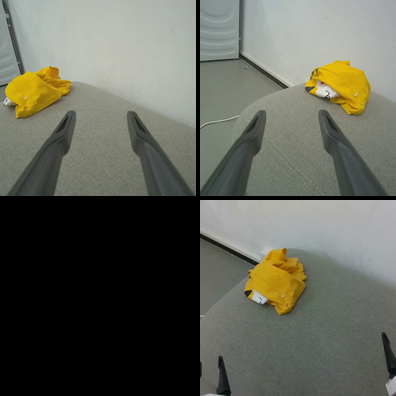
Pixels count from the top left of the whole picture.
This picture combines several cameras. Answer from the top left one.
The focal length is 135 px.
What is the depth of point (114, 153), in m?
0.258
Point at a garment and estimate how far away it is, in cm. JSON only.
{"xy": [34, 91], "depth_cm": 38.4}
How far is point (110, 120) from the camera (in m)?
0.351
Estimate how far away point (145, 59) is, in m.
0.514
